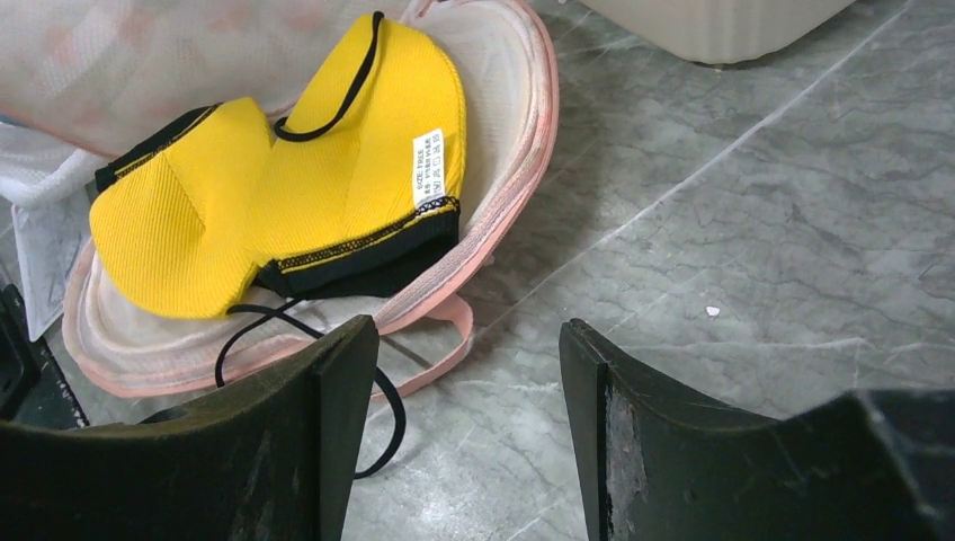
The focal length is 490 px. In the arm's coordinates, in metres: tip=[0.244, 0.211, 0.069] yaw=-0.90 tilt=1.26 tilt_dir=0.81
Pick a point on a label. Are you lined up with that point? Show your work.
Label: at (429, 143)
Where the gripper would land if lowered vertically: (534, 362)
Gap right in the image ≈ -0.026 m
Gap up in the image ≈ 0.083 m
Image right, in the arm's axes = (cos(yaw), sin(yaw)) = (cos(-0.90), sin(-0.90)) = (0.622, -0.783)
Image up, in the arm's axes = (-sin(yaw), cos(yaw)) = (0.783, 0.622)
Move = gap right × image right + gap up × image up = -0.026 × (0.622, -0.783) + 0.083 × (0.783, 0.622) = (0.049, 0.072) m
New position = tip + move = (0.244, 0.211) + (0.049, 0.072) = (0.293, 0.283) m
Distance to move = √(0.049² + 0.072²) = 0.087 m
Lined up (within 0.02 m)? 0.087 ≥ 0.02, so no
